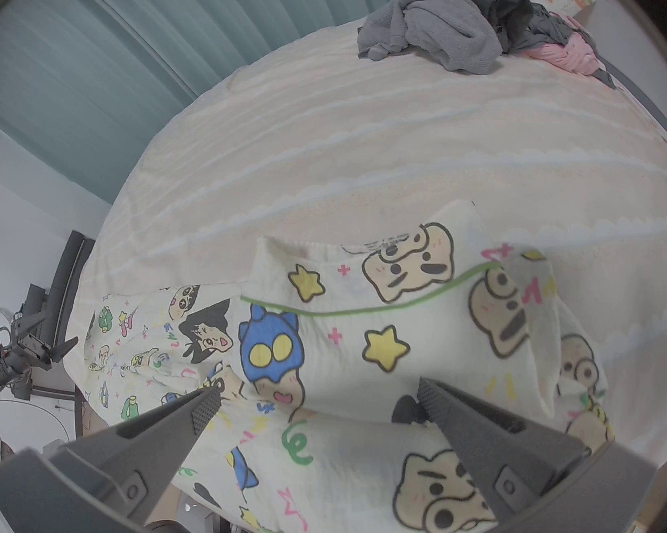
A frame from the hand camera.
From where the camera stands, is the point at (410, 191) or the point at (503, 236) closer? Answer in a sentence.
The closer one is the point at (503, 236).
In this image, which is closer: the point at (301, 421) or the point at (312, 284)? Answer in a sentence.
The point at (301, 421) is in front.
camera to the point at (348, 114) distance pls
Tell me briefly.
Roughly 22.0 centimetres from the viewpoint.
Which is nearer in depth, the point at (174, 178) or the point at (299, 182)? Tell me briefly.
The point at (299, 182), it seems.
